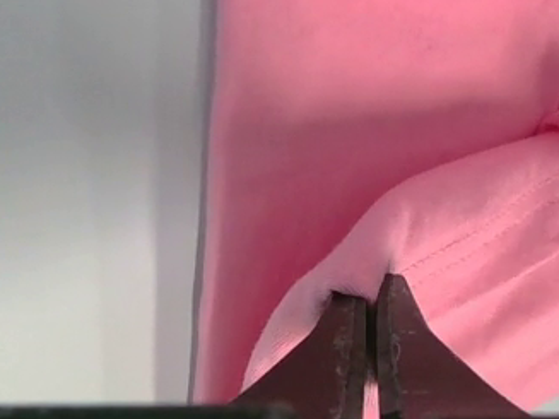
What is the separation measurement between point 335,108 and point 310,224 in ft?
0.110

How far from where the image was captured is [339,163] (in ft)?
0.572

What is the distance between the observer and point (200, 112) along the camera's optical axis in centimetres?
15.0

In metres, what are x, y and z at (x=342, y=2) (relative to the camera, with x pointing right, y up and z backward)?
(0.014, 0.046, -0.149)

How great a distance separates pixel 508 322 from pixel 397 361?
14.6 cm

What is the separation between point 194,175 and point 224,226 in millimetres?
17

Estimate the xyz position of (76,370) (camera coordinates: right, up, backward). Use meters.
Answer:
(-0.051, -0.040, -0.179)

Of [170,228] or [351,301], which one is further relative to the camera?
[170,228]

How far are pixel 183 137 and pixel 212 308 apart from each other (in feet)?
0.174

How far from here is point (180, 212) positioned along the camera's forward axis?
0.539 feet

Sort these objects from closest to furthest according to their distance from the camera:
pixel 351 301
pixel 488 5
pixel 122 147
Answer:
pixel 351 301 → pixel 122 147 → pixel 488 5

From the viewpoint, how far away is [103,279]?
165mm

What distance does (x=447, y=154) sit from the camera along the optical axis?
19.2 centimetres

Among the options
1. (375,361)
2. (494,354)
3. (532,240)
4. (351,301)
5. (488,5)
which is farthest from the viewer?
(494,354)

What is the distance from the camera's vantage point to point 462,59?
0.174 metres

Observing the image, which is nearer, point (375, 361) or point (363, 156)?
point (375, 361)

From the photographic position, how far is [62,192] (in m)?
0.147

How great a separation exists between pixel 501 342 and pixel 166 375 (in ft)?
0.370

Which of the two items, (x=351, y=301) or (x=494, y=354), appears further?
(x=494, y=354)

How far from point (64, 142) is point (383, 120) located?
7.7cm

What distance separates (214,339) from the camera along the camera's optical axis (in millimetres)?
191

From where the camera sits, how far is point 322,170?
0.566 ft

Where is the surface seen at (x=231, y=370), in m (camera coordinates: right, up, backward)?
(-0.014, -0.046, -0.201)
